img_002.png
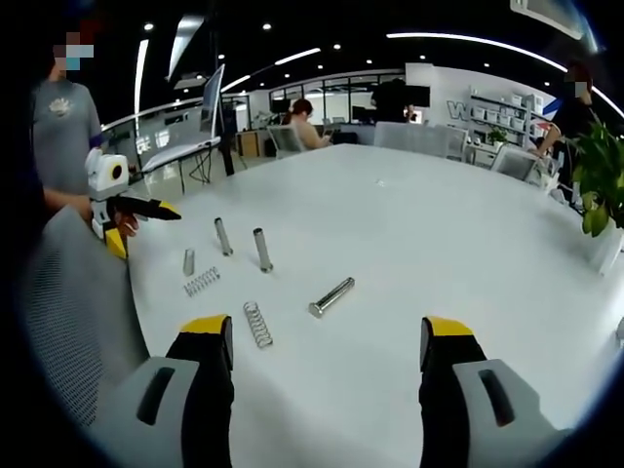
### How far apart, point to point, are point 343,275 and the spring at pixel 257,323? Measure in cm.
Close to 11.4 centimetres.

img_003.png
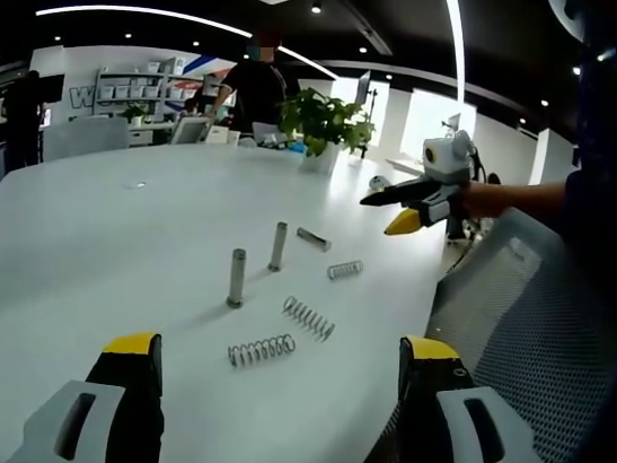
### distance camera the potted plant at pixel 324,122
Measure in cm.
I'd estimate 80.0 centimetres.

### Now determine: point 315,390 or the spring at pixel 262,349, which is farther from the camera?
The spring at pixel 262,349 is more distant.

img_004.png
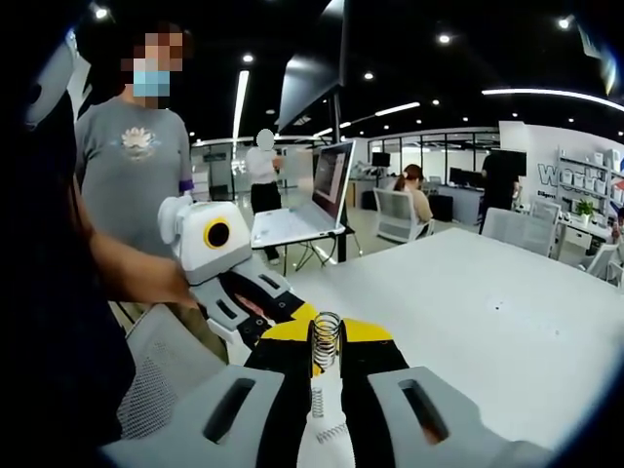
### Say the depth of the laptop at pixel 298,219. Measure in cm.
Somewhere near 70.1 centimetres.

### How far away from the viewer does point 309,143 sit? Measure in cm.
That's 474.3 centimetres.

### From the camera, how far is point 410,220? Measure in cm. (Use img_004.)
Looks like 185.2 centimetres.

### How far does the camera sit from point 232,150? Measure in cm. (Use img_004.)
Somewhere near 488.8 centimetres.

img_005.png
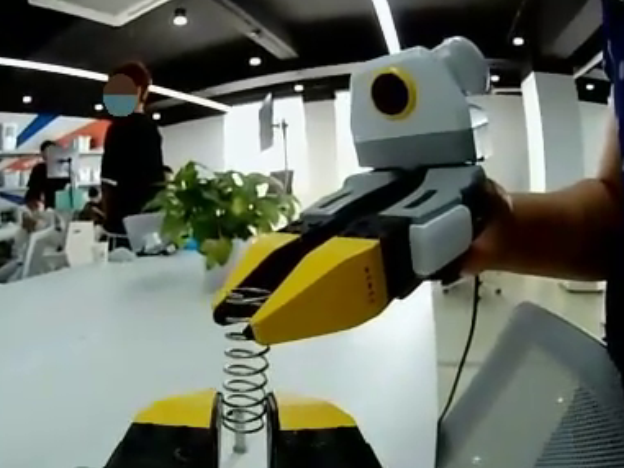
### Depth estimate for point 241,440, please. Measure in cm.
I'd estimate 30.8 centimetres.

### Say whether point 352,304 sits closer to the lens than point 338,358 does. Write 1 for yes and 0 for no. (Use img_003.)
0

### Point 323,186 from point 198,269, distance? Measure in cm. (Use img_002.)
Around 36.1 centimetres.

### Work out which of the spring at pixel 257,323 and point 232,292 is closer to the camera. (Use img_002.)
Going with the spring at pixel 257,323.

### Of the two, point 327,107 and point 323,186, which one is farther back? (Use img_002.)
Point 327,107 sits farther back.

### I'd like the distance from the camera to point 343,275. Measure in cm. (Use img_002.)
Around 24.3 centimetres.

